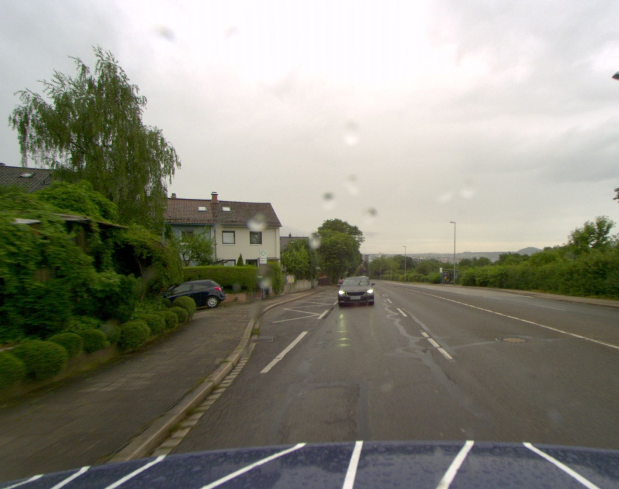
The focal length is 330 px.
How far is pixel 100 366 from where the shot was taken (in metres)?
6.18

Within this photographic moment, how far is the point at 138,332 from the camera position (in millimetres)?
6839

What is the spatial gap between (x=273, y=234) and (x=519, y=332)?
1099 inches

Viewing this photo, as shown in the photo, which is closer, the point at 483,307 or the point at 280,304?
the point at 483,307

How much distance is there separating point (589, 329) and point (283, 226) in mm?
28116

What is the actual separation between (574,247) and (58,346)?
28.0 m

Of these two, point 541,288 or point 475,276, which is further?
point 475,276

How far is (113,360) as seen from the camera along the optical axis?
661 centimetres

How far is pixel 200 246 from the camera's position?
23.7m

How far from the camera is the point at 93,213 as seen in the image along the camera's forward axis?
9.24 meters

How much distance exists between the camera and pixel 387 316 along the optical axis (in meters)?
12.9

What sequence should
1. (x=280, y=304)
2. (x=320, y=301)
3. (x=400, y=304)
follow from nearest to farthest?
(x=400, y=304)
(x=280, y=304)
(x=320, y=301)

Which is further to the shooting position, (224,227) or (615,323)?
(224,227)

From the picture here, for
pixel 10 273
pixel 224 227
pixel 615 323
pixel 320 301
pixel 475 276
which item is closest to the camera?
pixel 10 273

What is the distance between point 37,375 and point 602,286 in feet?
74.7

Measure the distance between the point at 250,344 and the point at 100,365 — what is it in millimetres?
3224

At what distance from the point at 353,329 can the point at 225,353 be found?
13.1 feet

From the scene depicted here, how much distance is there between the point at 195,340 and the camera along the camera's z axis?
8754 mm

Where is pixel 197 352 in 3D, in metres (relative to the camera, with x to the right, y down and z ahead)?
(-2.36, 2.37, 7.39)

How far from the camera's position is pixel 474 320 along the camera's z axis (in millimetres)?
10317

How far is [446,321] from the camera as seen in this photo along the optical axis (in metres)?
10.5

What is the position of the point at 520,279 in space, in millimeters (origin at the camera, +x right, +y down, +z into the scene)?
(21141, 3380, 29619)

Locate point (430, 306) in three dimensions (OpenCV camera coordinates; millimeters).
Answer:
(6184, 3140, 15603)
